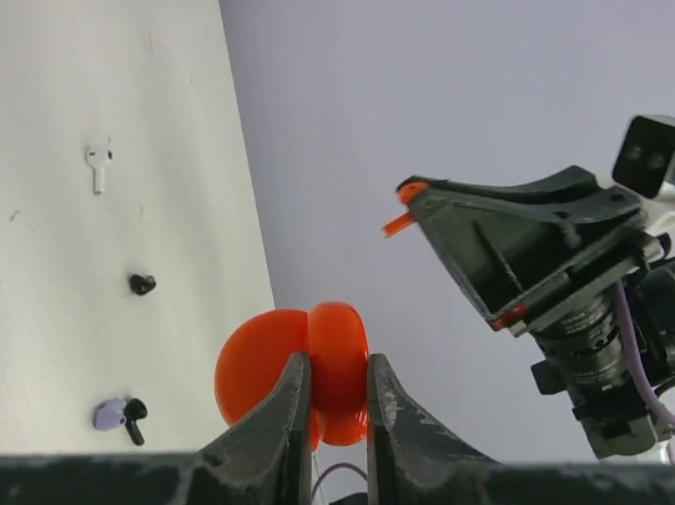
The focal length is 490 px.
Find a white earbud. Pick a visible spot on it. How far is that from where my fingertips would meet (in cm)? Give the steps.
Where the fingertips would meet: at (340, 361), depth ≈ 14.9 cm
White earbud: at (97, 155), depth ≈ 32.1 cm
Ahead = object depth - fingertip depth = 32.1 - 14.9 = 17.2 cm
Right of the fingertips ≈ -16.4 cm
Down from the fingertips ≈ -11.5 cm
Straight-line distance = √(ahead² + right² + down²) = √(17.2² + (-16.4)² + (-11.5)²) = 26.4 cm
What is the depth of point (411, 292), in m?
0.813
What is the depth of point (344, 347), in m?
0.145
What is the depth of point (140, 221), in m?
0.381
